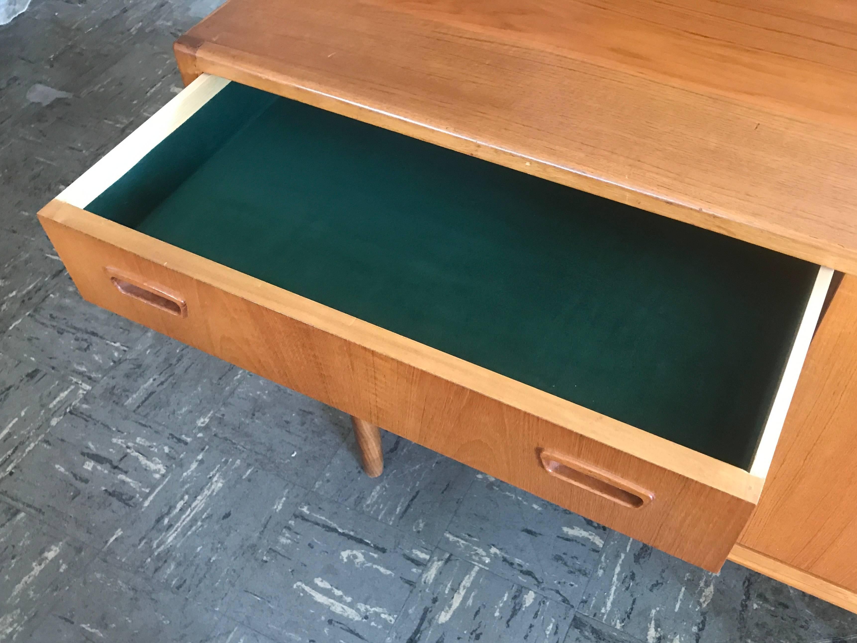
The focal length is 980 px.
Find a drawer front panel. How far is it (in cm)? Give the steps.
Pixel: (411, 400)
Edge pixels: (46, 225), (737, 535)
Size in pixels = √((737 − 46)² + (535 − 225)²) = 757 px
True size ≈ 72.8 cm
Distance = focal length × true size / size in pixels = 980 × 72.8 / 757 = 94.2 cm
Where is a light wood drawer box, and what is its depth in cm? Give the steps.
Pixel: (454, 304)
Edge pixels: (82, 177), (779, 418)
Size in pixels = √((779 − 82)² + (418 − 177)²) = 737 px
True size ≈ 79.6 cm
Distance = focal length × true size / size in pixels = 980 × 79.6 / 737 = 105.8 cm
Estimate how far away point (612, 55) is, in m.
0.993
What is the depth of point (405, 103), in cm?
95.8
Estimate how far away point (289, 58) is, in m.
1.007
